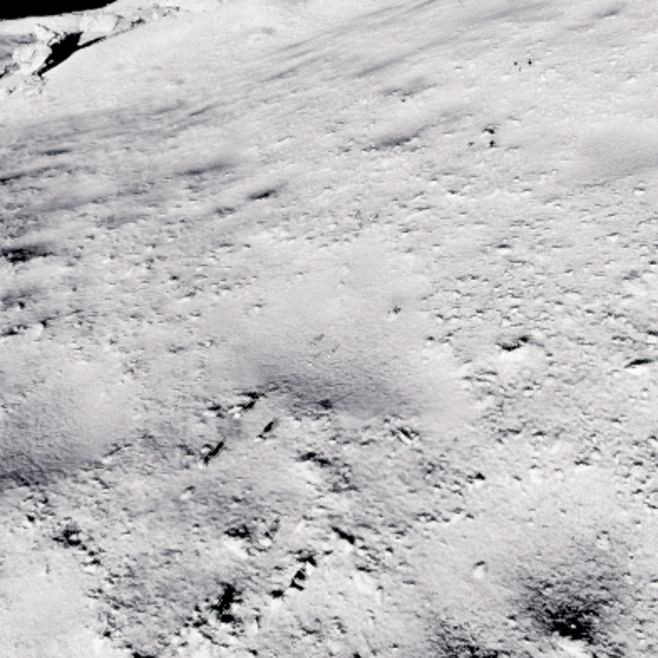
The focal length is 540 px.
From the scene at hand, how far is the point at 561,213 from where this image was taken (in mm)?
3335

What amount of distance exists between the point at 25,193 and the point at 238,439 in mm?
5793

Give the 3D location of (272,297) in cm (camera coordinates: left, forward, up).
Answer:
(38, 369, 23)

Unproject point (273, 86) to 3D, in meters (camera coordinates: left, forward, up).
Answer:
(0.82, 7.84, 3.67)

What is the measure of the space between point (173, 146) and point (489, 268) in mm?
5608

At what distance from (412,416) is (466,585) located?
0.76 m

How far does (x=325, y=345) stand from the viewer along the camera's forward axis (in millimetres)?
3133

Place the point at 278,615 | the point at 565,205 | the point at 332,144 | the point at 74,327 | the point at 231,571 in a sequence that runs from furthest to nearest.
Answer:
the point at 332,144
the point at 74,327
the point at 565,205
the point at 231,571
the point at 278,615

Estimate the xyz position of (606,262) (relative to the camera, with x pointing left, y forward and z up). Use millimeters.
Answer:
(-1565, 2868, 380)

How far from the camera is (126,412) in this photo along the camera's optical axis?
10.3 feet

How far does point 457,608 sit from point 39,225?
18.3 feet

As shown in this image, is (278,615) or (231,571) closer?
(278,615)

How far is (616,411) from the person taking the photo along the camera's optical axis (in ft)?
7.74

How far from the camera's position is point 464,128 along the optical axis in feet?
15.6

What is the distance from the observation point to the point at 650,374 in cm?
242

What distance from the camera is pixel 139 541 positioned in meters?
2.44

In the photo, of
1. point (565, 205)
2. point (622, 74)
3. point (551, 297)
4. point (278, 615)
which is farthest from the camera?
point (622, 74)

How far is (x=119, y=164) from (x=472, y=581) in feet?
22.4

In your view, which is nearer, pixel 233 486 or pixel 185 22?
pixel 233 486

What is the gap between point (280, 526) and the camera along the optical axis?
2.36 m

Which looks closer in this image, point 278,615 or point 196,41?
point 278,615

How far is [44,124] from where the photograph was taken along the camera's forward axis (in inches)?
428

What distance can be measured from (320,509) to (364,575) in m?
0.33
